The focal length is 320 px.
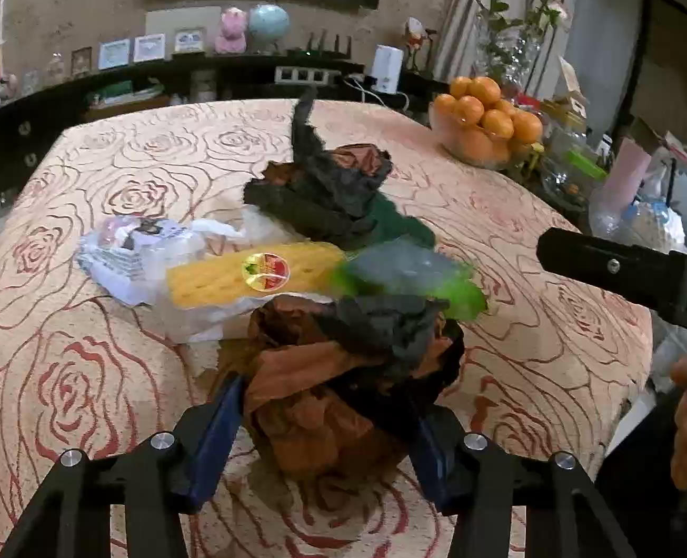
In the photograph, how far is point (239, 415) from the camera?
9.7 cm

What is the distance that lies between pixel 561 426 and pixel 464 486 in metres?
0.135

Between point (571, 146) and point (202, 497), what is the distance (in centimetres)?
78.0

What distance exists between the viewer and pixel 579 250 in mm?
103

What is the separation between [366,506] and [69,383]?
145 millimetres

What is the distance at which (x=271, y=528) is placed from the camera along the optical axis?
0.296ft

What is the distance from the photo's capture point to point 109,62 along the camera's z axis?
78.9cm

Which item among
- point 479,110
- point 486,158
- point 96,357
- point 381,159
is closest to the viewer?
point 96,357

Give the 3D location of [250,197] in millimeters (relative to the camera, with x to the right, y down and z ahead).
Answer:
(-49, -44, 166)

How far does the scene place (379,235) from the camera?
0.186 metres

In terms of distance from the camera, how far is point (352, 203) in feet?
0.478

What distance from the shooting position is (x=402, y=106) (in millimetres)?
1433

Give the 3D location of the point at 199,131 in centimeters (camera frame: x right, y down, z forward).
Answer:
(-18.5, -19.9, 37.0)

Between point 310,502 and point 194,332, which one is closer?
point 310,502

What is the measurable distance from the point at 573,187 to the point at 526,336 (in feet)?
1.512

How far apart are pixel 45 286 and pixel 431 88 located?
183.0 cm

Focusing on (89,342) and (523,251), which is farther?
(523,251)

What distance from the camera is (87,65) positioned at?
2.429ft

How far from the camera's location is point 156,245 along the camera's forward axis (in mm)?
145

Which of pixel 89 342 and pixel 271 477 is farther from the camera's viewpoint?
pixel 89 342

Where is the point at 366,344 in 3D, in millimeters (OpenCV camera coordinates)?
(7, 20, 97)

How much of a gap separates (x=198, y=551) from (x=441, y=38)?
2304 mm

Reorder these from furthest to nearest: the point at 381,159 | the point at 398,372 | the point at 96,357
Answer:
the point at 381,159
the point at 96,357
the point at 398,372
